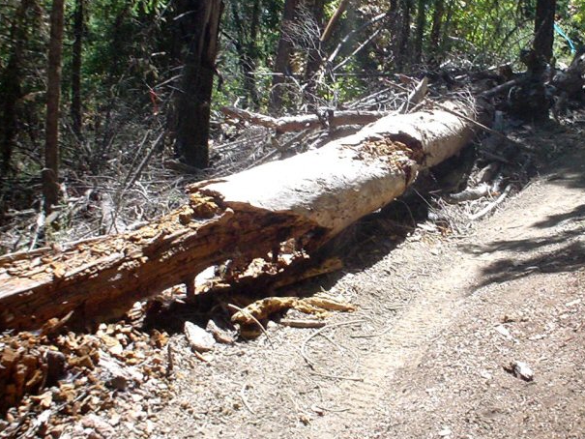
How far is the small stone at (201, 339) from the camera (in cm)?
534.4
